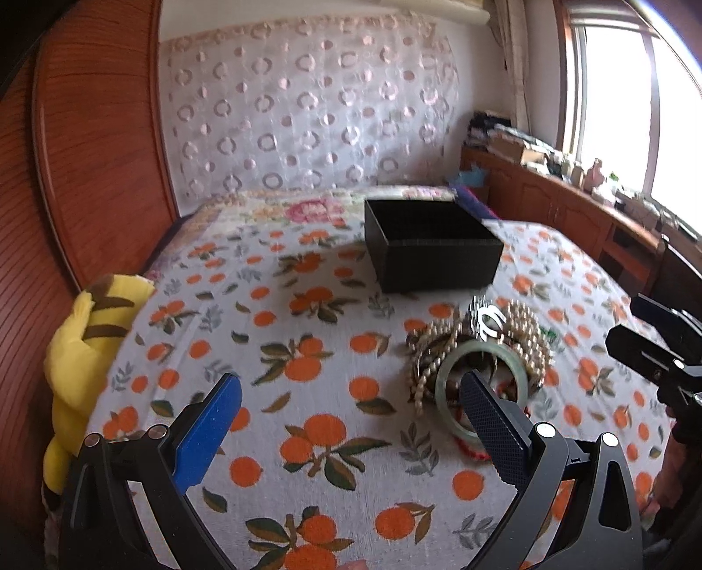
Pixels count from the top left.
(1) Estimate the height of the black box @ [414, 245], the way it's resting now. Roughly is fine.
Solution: about 57 mm
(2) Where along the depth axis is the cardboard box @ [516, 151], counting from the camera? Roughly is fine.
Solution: about 1354 mm
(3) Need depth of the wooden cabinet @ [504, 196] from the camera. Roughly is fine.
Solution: about 1567 mm
